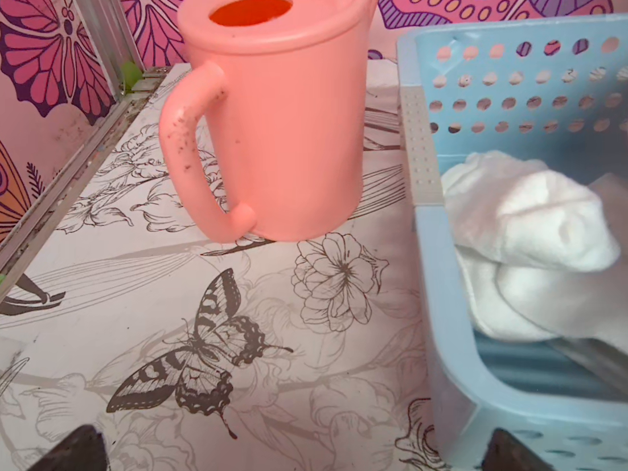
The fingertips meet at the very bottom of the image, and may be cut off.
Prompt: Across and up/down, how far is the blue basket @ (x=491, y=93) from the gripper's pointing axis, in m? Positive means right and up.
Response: (0.122, 0.054)

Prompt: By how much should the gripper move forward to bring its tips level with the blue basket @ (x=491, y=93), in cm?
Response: 18.2

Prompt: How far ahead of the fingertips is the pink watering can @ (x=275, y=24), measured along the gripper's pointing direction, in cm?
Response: 11.9

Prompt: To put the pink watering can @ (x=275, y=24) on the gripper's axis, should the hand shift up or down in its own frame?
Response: up

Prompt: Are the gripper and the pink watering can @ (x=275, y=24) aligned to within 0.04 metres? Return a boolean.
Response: false

